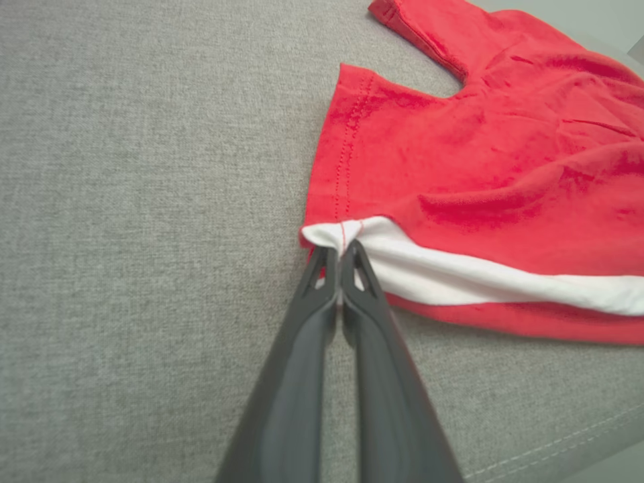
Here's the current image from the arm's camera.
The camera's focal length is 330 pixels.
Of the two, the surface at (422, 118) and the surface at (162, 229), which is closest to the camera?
Closer: the surface at (162, 229)
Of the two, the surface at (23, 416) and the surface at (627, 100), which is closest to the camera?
Closer: the surface at (23, 416)
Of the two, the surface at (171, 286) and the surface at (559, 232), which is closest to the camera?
Closer: the surface at (171, 286)
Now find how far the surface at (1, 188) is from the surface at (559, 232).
I get 24.2 centimetres.
